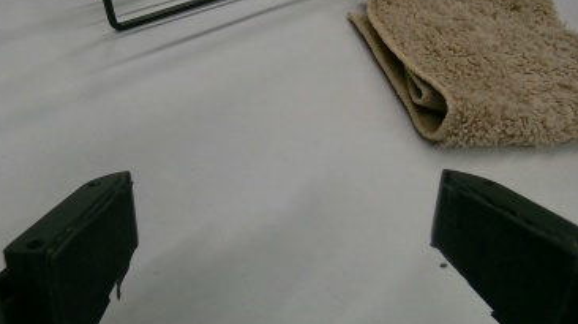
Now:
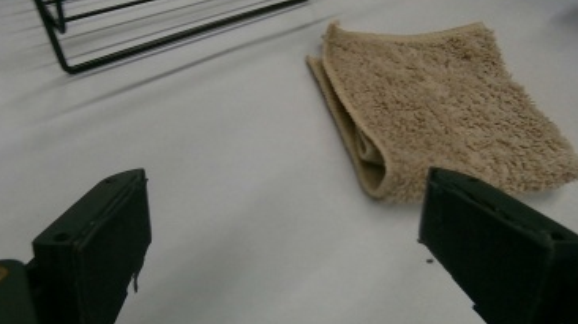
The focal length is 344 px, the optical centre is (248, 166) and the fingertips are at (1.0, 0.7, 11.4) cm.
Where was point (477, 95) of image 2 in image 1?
[531, 44]
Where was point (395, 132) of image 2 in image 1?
[450, 76]
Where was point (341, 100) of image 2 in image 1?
[391, 49]
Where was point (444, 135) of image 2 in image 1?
[502, 78]
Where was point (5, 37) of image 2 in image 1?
out of view
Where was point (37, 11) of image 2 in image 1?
out of view
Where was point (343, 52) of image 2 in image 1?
[387, 6]
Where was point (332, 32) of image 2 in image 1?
out of view
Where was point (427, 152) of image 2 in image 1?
[487, 93]
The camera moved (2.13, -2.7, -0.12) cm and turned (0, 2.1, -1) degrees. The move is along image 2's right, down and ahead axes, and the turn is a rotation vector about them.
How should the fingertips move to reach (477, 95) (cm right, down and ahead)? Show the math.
Same point in image 1: (531, 44)
Lens distortion: small
With the camera's turn undone = (531, 44) rotated by (0, -2.1, 1) degrees = (512, 52)
Shift in y = 52 − 95 = -43 px
Pixels from centre = 52 − 166 = -114 px
Depth = (focal length × move down − pixels from centre × move ahead) / shift = (344 × (-2.7) − (-114) × (-0.12)) / (-43) = (-928.8 − 13.68) / (-43) = -942.48 / (-43) = 21.9 cm
Right of the camera ≈ 14.8 cm
Down from the camera ≈ -4.6 cm
From the fingertips = (right, down, depth) − fingertips = (14.8, -4.6, 21.9) − (1.0, 0.7, 11.4) = (13.8, -5.3, 10.5) cm
Between the fingers? no
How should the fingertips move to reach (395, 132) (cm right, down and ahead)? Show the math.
Same point in image 1: (450, 76)
Lens distortion: small
With the camera's turn undone = (450, 76) rotated by (0, -2.1, 1) degrees = (435, 81)
Shift in y = 81 − 132 = -51 px
Pixels from centre = 81 − 166 = -85 px
Depth = (focal length × move down − pixels from centre × move ahead) / shift = (344 × (-2.7) − (-85) × (-0.12)) / (-51) = (-928.8 − 10.2) / (-51) = -939 / (-51) = 18.4 cm
Right of the camera = (x − centre x) × depth / focal length = (395 − 248) × 18.4 / 344 = 7.9 cm
Down from the camera = (y − centre y) × depth / focal length = (132 − 166) × 18.4 / 344 = -1.8 cm
From the fingertips = (right, down, depth) − fingertips = (7.9, -1.8, 18.4) − (1.0, 0.7, 11.4) = (6.9, -2.5, 7.0) cm
Between the fingers? no
